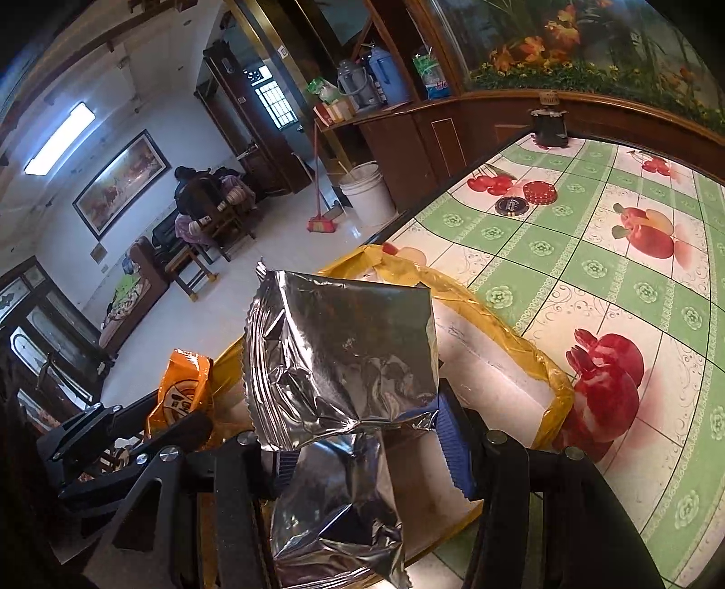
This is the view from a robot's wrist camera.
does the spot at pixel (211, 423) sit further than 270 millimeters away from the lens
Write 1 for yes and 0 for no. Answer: 0
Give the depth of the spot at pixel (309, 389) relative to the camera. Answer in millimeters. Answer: Approximately 88 millimeters.
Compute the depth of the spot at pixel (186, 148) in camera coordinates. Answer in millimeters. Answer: It's roughly 3355 millimeters from the lens.
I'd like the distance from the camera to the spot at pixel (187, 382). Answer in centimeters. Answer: About 14.1 centimeters from the camera.
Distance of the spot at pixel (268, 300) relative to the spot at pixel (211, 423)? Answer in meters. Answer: Around 0.085 meters, point to point.
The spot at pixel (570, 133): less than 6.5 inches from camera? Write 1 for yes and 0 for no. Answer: 0
